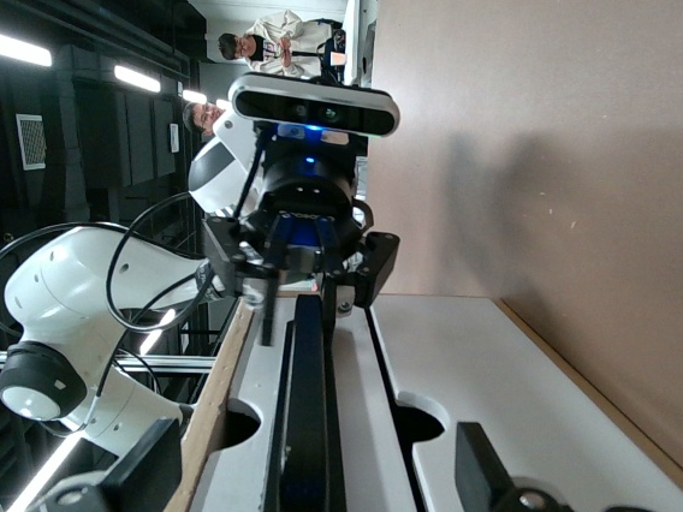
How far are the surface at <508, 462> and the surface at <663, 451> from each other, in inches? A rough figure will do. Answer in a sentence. The 3D distance between the surface at <508, 462> and the surface at <663, 451> comes to 3 in.
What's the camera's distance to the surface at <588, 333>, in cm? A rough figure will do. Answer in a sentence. The estimated depth of the surface at <588, 333> from the camera is 26 cm.
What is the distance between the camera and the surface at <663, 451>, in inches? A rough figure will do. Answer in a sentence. The range from the camera to the surface at <663, 451> is 8 in.
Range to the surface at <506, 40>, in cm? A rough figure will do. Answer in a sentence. The camera sees the surface at <506, 40> at a depth of 39 cm.
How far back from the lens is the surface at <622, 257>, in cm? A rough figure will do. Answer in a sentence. Measured from the camera, the surface at <622, 257> is 23 cm away.
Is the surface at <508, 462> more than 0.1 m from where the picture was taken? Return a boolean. True
